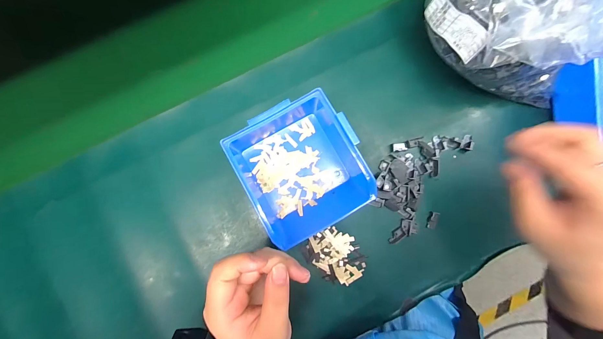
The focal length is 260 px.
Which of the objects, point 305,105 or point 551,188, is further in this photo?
point 305,105

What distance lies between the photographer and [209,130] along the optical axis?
1.085ft

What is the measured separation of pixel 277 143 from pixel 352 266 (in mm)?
180

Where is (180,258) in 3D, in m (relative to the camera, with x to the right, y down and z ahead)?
(-0.151, 0.112, 0.324)

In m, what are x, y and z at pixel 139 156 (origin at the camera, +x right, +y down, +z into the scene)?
(-0.200, -0.016, 0.321)

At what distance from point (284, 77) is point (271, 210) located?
0.559ft

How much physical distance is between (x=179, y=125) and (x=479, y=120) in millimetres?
387

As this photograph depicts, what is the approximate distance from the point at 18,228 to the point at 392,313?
0.469 m

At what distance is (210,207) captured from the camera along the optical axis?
326mm

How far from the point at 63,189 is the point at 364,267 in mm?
386

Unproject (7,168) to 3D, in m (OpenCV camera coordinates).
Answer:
(-0.368, -0.002, 0.325)

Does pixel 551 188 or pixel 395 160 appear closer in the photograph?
pixel 551 188

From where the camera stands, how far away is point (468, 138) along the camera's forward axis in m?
0.332

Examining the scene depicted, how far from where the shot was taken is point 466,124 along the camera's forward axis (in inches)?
13.40

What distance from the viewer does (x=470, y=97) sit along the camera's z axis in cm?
34.4

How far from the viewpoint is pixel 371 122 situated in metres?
0.335

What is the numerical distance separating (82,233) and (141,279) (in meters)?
0.093

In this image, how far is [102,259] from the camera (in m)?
0.318

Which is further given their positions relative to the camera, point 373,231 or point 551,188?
point 373,231

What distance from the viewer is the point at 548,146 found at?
203 mm

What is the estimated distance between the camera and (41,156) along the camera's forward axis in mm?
326
